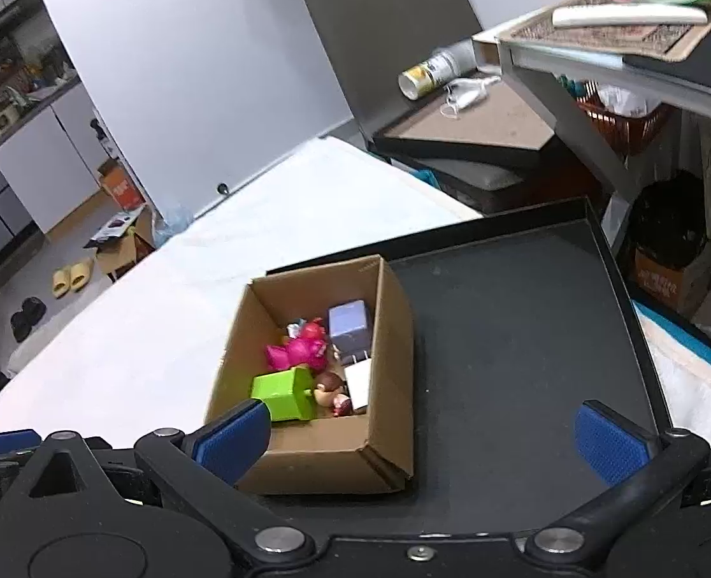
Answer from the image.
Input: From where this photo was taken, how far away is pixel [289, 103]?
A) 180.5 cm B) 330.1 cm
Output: A) 180.5 cm
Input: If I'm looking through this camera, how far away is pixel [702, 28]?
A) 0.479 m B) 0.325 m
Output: B) 0.325 m
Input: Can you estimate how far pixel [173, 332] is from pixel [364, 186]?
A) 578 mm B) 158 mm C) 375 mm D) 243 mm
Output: C) 375 mm
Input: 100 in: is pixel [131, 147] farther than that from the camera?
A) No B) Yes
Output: A) No
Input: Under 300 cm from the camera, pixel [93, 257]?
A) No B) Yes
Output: B) Yes
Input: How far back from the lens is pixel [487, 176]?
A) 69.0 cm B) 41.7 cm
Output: A) 69.0 cm
